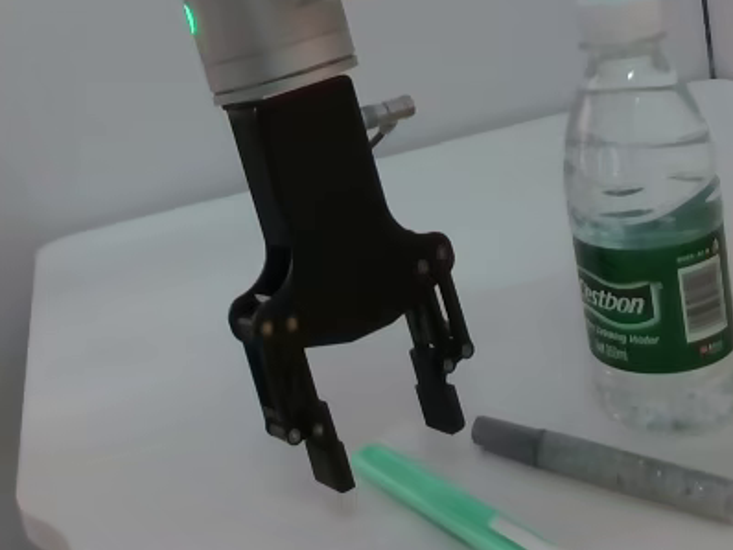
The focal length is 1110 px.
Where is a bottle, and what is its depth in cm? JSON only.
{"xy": [639, 159], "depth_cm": 43.6}
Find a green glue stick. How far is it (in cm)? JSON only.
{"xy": [446, 506], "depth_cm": 41.5}
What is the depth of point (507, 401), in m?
0.502
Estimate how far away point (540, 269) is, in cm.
64.2
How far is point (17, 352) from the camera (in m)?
0.901
